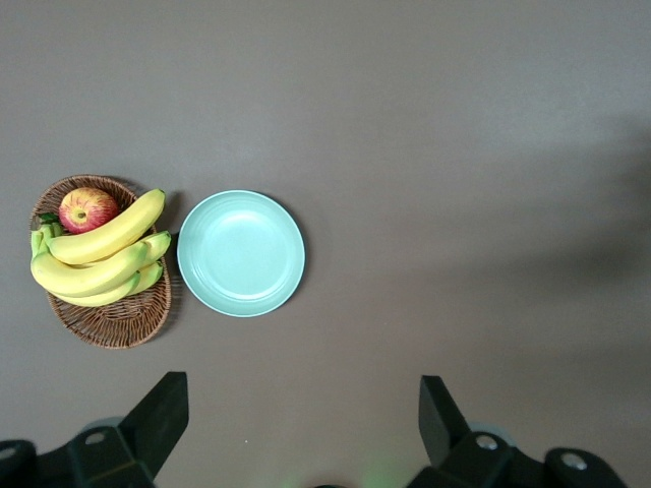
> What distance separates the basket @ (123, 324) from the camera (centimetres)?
64.4 centimetres
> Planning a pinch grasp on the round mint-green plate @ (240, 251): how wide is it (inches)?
7.8 inches
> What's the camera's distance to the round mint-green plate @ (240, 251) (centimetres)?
62.4 centimetres
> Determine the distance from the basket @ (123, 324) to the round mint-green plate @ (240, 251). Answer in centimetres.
23.3 centimetres
